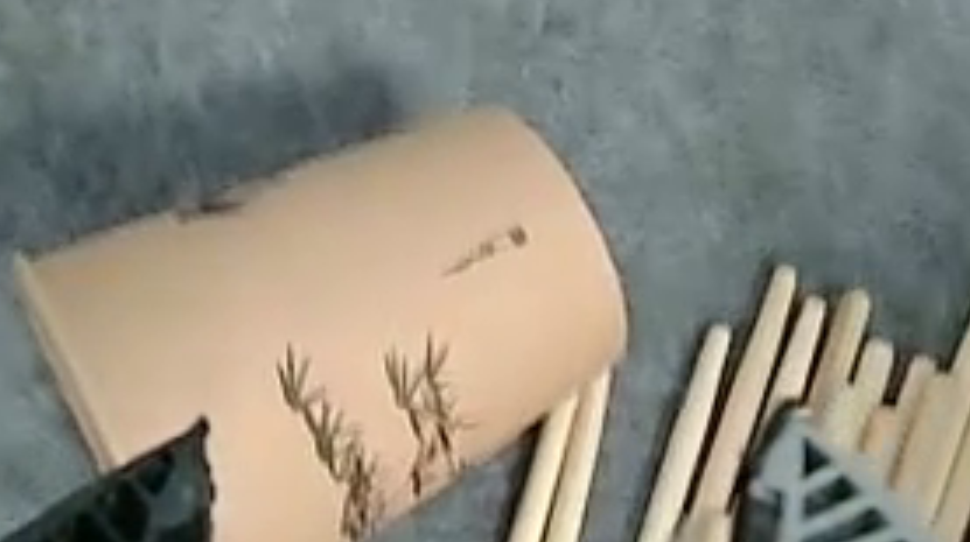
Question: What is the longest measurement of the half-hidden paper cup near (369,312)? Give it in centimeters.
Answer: 8.9 centimeters.

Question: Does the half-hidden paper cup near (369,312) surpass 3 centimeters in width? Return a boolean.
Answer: True

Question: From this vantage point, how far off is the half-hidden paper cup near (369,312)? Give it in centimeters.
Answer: 24.5 centimeters.

